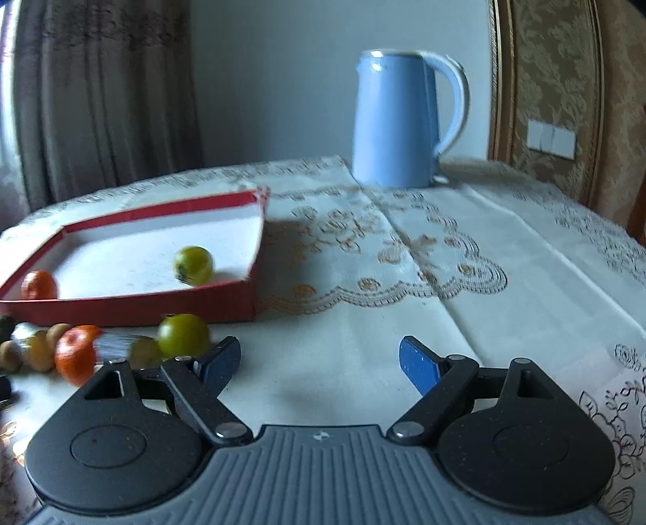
Query: Depth check: which is nearer the camera, point (362,137) or point (563,171)?
Result: Point (362,137), I think.
Query: distance camera point (255,332)
Result: Depth: 20.1 cm.
Query: The box located at (133,309) or the green tomato located at (184,335), farther from camera?
Result: That would be the box.
Query: Given 2.4 cm, is point (463,462) nearer the camera than that?
Result: no
Query: Is it the case that point (141,387) is closer to the camera than point (527,250)?
Result: yes
